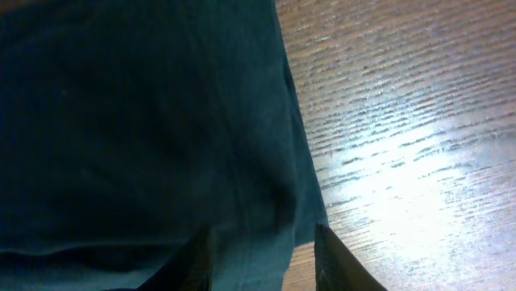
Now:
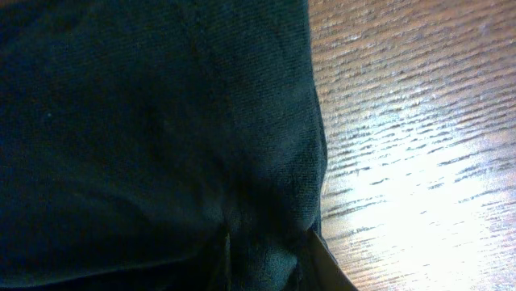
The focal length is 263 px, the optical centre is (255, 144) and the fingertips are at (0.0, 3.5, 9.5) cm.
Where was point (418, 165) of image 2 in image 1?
[382, 146]
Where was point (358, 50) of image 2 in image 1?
[328, 48]
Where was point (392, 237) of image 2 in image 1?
[362, 209]
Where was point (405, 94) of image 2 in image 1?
[368, 85]
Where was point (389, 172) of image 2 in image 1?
[357, 152]
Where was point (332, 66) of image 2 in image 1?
[307, 62]
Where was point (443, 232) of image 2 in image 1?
[406, 204]
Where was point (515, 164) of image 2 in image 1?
[462, 145]
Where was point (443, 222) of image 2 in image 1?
[406, 196]
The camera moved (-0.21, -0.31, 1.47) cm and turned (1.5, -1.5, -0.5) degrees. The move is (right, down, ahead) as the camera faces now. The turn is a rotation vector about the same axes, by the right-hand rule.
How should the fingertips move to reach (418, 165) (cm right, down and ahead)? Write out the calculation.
In image 1: (382, 146)
Lens distortion: small
Corrected for the turn = (382, 146) rotated by (-1.5, 1.5, 0.5) degrees = (391, 154)
Disparity in x = 391 − 418 = -27 px
Pixels from centre = 391 − 255 = 136 px
Depth = (focal length × move right − pixels from centre × move ahead) ÷ disparity = (263 × (-0.21) − 136 × 1.47) ÷ (-27) = (-55.23 − 199.92) ÷ (-27) = -255.15 ÷ (-27) = 9.5 cm
Right of the camera = (x − centre x) × depth ÷ focal length = (418 − 255) × 9.5 ÷ 263 = 5.9 cm
Down from the camera = (y − centre y) × depth ÷ focal length = (165 − 144) × 9.5 ÷ 263 = 0.8 cm
Offset = (right, down, depth) − fingertips = (5.9, 0.8, 9.5) − (0.0, 3.5, 9.5) = (5.9, -2.7, 0.0) cm
Would the fingertips close on that exact spot? no
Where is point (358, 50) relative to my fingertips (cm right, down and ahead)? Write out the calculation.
In image 1: (328, 48)
Lens distortion: small
Corrected for the turn = (328, 48) rotated by (-1.5, 1.5, 0.5) degrees = (336, 56)
Disparity in x = 336 − 358 = -22 px
Pixels from centre = 336 − 255 = 81 px
Depth = (focal length × move right − pixels from centre × move ahead) ÷ disparity = (263 × (-0.21) − 81 × 1.47) ÷ (-22) = (-55.23 − 119.07) ÷ (-22) = -174.3 ÷ (-22) = 7.9 cm
Right of the camera = (x − centre x) × depth ÷ focal length = (358 − 255) × 7.9 ÷ 263 = 3.1 cm
Down from the camera = (y − centre y) × depth ÷ focal length = (50 − 144) × 7.9 ÷ 263 = -2.8 cm
Offset = (right, down, depth) − fingertips = (3.1, -2.8, 7.9) − (0.0, 3.5, 9.5) = (3.1, -6.3, -1.6) cm
Would the fingertips close on that exact spot? no
